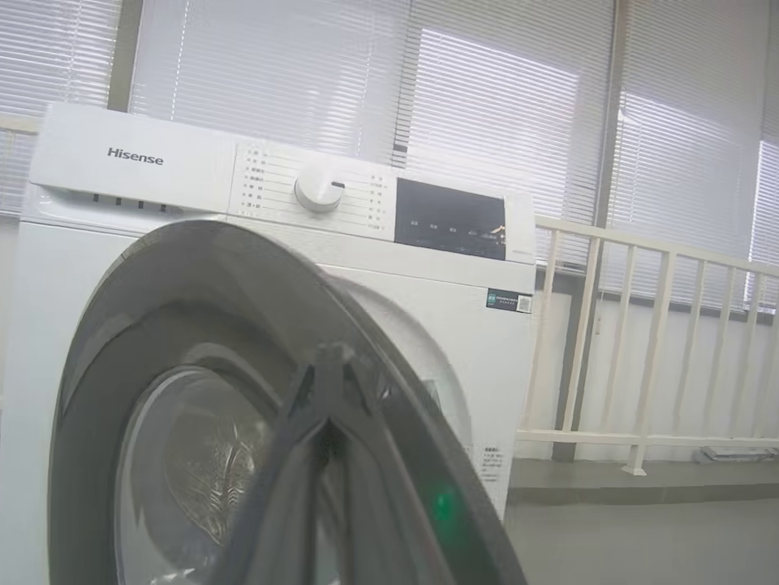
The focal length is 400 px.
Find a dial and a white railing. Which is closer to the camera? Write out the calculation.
Dial: at (317, 185), depth ≈ 42.6 cm
White railing: at (753, 421), depth ≈ 142.0 cm
Comparison: 42.6 < 142.0
Closer to the camera: dial
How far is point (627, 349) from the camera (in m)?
1.357
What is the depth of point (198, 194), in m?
0.411
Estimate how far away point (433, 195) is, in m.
0.471
